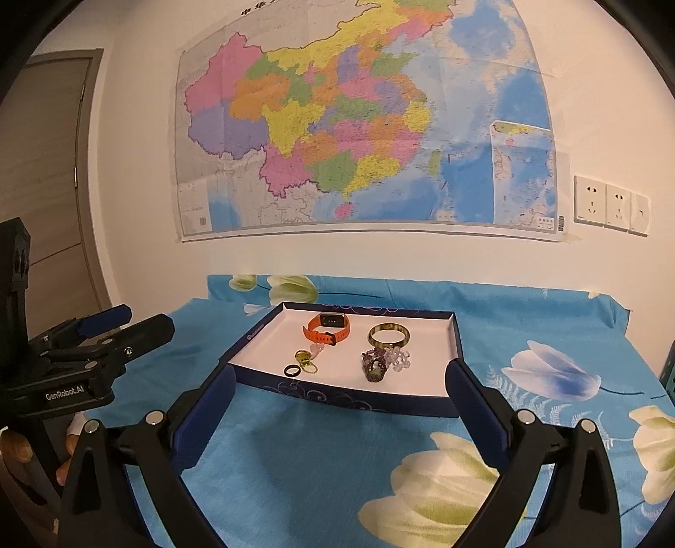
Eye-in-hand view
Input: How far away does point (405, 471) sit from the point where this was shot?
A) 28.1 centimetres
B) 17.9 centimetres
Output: B)
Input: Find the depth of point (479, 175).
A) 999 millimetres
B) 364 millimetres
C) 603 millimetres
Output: B)
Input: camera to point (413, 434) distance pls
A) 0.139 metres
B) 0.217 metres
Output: B)
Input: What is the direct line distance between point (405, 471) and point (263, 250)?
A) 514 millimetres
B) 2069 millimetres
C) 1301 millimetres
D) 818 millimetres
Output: A)
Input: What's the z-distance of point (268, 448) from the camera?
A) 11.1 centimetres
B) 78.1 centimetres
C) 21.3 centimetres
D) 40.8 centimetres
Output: C)
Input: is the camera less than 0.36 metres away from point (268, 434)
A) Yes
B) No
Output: A)
